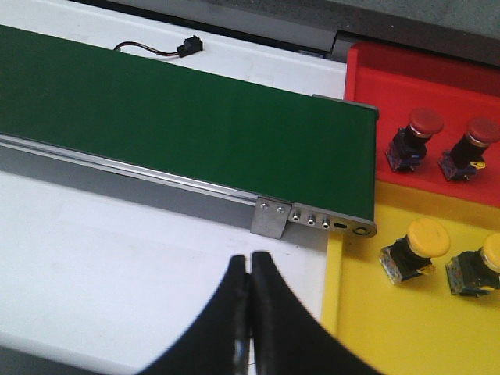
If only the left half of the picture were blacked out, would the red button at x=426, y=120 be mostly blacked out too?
no
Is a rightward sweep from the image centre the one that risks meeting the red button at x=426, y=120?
yes
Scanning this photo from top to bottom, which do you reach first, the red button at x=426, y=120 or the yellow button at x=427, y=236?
the red button
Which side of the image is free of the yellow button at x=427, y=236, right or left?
left
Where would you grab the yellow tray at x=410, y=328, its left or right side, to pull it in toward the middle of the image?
left
